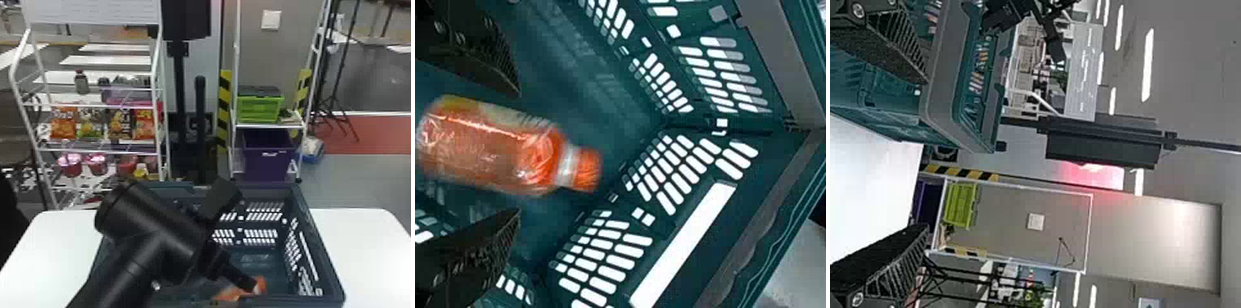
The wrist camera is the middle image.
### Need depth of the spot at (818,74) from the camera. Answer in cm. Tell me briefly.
About 19.4 centimeters.

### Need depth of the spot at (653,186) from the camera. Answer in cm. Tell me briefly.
About 33.3 centimeters.

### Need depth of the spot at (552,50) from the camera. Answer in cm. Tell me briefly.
About 33.7 centimeters.

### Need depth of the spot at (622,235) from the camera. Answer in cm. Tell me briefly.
About 31.1 centimeters.

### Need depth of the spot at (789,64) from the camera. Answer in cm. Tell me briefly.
About 20.1 centimeters.

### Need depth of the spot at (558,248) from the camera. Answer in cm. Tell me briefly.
About 38.0 centimeters.

